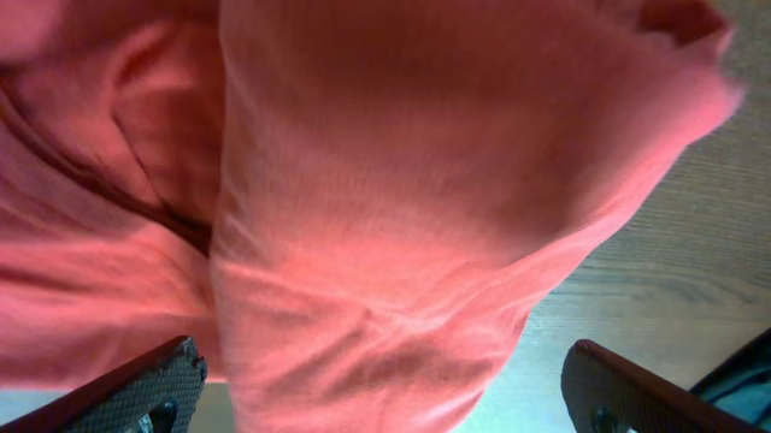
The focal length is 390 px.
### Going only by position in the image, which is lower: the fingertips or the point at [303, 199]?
The fingertips are lower in the image.

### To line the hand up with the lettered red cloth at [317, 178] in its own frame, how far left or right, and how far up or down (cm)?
It's 1.6 centimeters to the left and 3.8 centimeters up in the gripper's frame.

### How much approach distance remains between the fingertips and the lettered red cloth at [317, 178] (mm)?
That'd be 23 millimeters.

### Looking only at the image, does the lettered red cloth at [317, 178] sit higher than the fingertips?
Yes.

